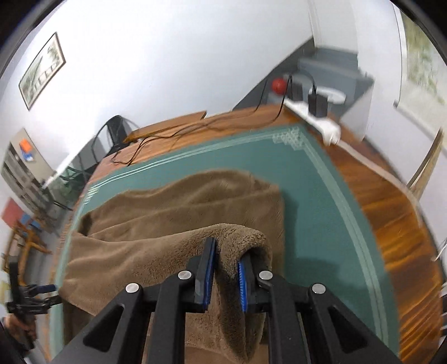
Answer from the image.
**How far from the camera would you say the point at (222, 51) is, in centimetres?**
124.6

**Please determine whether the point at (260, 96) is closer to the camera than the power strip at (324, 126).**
no

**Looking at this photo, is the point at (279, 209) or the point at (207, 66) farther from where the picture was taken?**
point at (207, 66)

